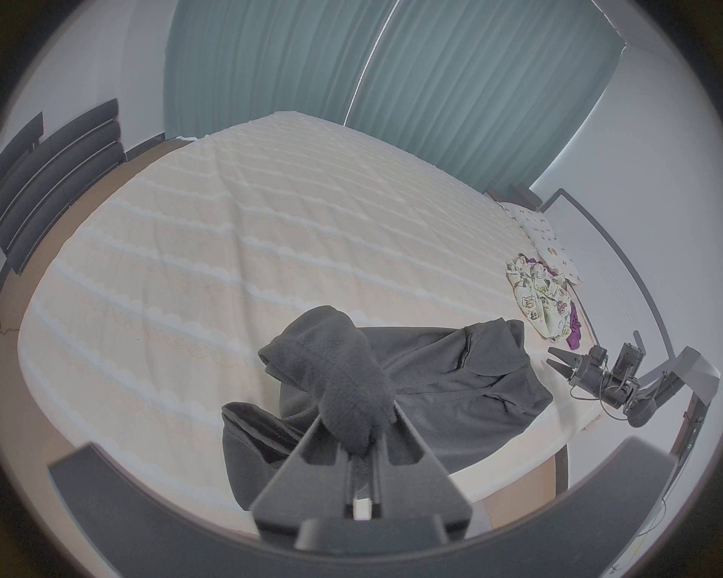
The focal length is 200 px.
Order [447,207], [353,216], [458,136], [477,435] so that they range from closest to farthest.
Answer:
[477,435]
[353,216]
[447,207]
[458,136]

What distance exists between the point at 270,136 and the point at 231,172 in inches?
12.82

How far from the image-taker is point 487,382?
0.246 meters

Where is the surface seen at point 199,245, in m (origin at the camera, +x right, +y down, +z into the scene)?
(-0.216, -0.059, 0.216)

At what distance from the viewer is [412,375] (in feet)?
0.697

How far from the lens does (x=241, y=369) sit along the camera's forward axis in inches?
6.48

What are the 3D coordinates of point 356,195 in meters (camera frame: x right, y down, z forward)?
(-0.007, -0.218, 0.429)

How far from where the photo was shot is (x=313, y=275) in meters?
0.260

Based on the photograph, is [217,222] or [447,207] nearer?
[217,222]

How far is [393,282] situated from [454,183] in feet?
3.246

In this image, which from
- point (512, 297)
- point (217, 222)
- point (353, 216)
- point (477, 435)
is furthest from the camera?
point (512, 297)

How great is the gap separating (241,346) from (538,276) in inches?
30.27

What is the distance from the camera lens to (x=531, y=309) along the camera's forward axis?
41.6 centimetres

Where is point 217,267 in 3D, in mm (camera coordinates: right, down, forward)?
(-175, -26, 210)

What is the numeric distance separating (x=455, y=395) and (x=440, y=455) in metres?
0.078

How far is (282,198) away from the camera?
0.330 m

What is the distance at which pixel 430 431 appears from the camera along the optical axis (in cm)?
17.8

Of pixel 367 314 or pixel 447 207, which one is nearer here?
pixel 367 314

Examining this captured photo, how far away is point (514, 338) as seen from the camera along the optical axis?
1.021ft

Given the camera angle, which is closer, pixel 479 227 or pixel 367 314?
pixel 367 314

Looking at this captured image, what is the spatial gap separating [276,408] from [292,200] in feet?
1.093

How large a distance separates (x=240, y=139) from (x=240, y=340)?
61.0cm

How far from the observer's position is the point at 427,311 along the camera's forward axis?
301 mm
